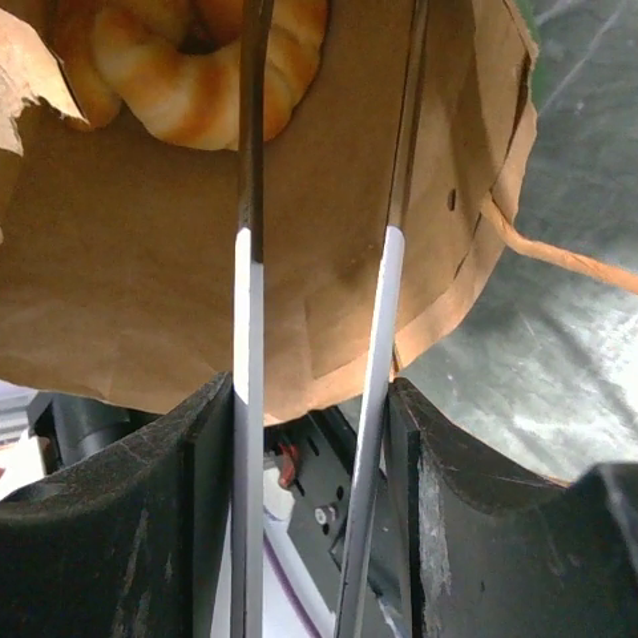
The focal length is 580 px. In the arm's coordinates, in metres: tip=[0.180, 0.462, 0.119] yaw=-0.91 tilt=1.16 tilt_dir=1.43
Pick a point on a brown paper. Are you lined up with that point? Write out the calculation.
Brown paper: at (29, 249)
Where the gripper would land if lowered vertically: (574, 345)
Error right in the picture ≈ -0.137 m
Error up in the picture ≈ 0.033 m
Picture right, in the arm's axes = (cos(yaw), sin(yaw)) = (cos(-0.91), sin(-0.91)) = (0.614, -0.790)
Picture up, in the arm's axes = (-sin(yaw), cos(yaw)) = (0.790, 0.614)
Move = error right * picture right + error up * picture up = -0.137 * (0.614, -0.790) + 0.033 * (0.790, 0.614) = (-0.058, 0.128) m
Goal = tip + move = (0.180, 0.462) + (-0.058, 0.128) = (0.122, 0.590) m
Length of the move = sqrt((-0.058)^2 + 0.128^2) = 0.141 m
Lined up (within 0.02 m)? 0.141 >= 0.02, so no
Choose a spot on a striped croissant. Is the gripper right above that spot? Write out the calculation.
Striped croissant: at (162, 72)
Where the gripper would land if lowered vertically: (574, 345)
Error right in the picture ≈ -0.121 m
Error up in the picture ≈ 0.105 m
Picture right, in the arm's axes = (cos(yaw), sin(yaw)) = (cos(-0.91), sin(-0.91)) = (0.614, -0.790)
Picture up, in the arm's axes = (-sin(yaw), cos(yaw)) = (0.790, 0.614)
Move = error right * picture right + error up * picture up = -0.121 * (0.614, -0.790) + 0.105 * (0.790, 0.614) = (0.009, 0.160) m
Goal = tip + move = (0.180, 0.462) + (0.009, 0.160) = (0.189, 0.622) m
Length of the move = sqrt(0.009^2 + 0.160^2) = 0.160 m
Lined up (within 0.02 m)? 0.160 >= 0.02, so no
